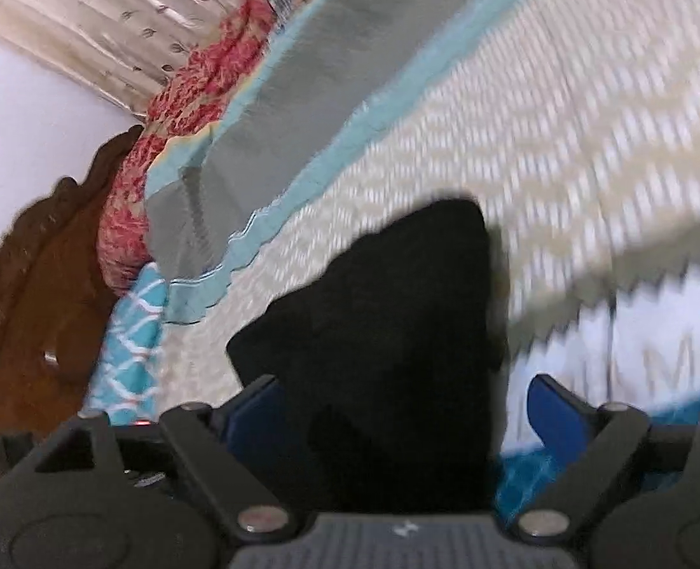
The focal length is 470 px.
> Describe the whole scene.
The tilted, slightly blurry view looks over a bed with a cream patterned cover and a dark cloth lying on it. Grey and teal fabric, a red floral bundle and a carved wooden headboard are on the left, with a pale curtain behind. A black gripper with blue pads is at the bottom edge.
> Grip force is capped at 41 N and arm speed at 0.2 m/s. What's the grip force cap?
41 N
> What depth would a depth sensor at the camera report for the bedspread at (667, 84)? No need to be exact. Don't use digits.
sixteen centimetres
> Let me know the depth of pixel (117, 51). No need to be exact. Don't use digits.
one hundred thirty-four centimetres
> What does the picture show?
It shows a gripper's two blue-tipped fingers around a black piece of fabric lying on a bed with patterned covers.
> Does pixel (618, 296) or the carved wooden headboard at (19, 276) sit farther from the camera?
the carved wooden headboard at (19, 276)
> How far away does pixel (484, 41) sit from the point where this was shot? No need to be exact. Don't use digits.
thirty-four centimetres
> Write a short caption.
A gripper reaches toward a dark folded cloth on a patterned bed.
